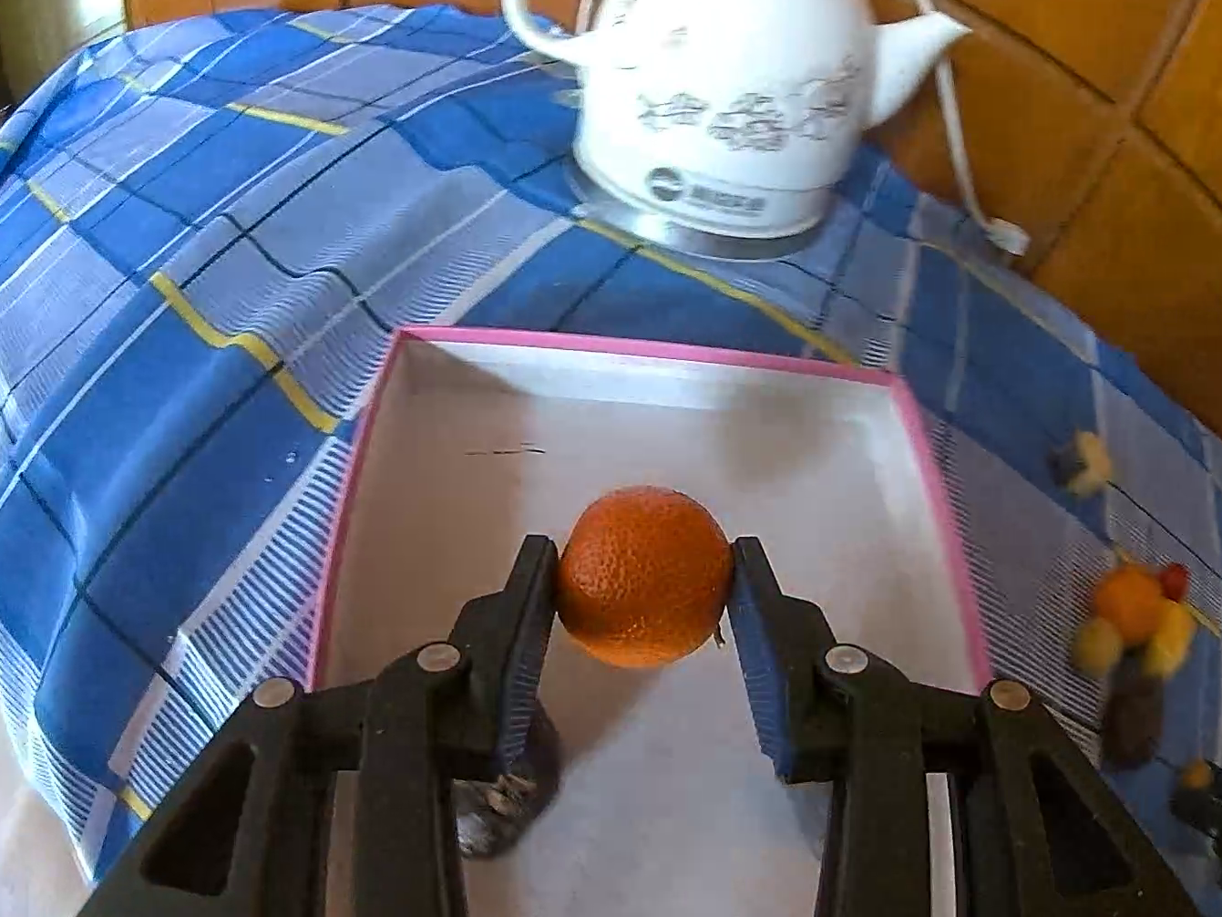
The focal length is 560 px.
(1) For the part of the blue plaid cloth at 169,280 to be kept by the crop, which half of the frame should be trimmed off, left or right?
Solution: Right.
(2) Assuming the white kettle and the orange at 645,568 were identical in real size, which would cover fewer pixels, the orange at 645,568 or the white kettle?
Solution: The white kettle.
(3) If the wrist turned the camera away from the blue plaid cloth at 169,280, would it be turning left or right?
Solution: Right.
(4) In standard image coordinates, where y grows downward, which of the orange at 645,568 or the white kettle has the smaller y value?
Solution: The white kettle.
